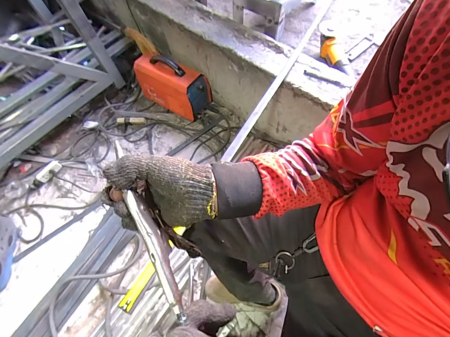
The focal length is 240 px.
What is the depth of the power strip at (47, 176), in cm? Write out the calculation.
Edges: (38, 181), (58, 162)
True span ≈ 12.3 cm
Span in pixels = sqrt((58 - 38)^2 + (181 - 162)^2) = 28 px
Distance = focal length * true span / span in pixels = 240 * 12.3 / 28 = 105.4 cm
